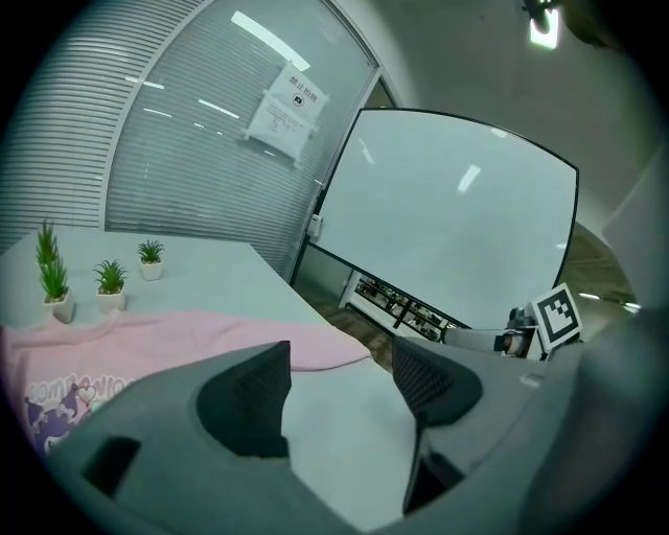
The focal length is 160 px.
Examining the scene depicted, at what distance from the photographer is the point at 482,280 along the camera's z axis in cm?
49.0

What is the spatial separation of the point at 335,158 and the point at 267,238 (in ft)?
2.279

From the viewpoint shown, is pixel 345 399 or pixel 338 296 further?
pixel 338 296

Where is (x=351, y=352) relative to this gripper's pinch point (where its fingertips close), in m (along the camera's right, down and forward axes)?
(0.019, 0.144, 0.215)

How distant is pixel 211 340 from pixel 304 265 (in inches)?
45.56

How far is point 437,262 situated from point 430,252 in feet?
0.171

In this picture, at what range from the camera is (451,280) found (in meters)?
0.555

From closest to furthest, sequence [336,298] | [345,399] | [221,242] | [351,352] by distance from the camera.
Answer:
[345,399] < [351,352] < [221,242] < [336,298]

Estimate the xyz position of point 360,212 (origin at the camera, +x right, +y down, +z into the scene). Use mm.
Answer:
(101, -255, 750)

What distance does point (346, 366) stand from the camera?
0.287m

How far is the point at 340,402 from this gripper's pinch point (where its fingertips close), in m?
0.195

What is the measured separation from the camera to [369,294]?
2.255 metres

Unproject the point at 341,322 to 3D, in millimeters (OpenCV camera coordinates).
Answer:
(20, 653, 1714)

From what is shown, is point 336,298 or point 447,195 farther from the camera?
point 336,298

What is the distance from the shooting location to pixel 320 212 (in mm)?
873

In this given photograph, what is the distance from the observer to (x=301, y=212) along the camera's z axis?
3.272 ft

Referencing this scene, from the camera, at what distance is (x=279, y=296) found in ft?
1.422

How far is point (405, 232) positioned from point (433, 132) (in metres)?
0.516

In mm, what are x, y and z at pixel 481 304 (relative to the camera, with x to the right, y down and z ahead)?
(559, 159, 489)

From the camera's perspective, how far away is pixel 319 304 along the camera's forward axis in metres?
1.886

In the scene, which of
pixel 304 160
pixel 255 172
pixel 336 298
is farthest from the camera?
pixel 336 298

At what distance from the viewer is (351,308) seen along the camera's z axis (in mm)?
2089

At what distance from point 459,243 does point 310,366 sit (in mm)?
653

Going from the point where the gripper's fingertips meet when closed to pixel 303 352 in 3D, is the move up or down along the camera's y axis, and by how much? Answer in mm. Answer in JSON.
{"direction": "down", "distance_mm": 119}

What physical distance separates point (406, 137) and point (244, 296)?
3.059 ft

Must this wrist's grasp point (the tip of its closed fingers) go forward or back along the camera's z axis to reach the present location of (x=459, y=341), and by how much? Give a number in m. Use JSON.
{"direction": "forward", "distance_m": 0.051}

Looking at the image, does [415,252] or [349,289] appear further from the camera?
[349,289]
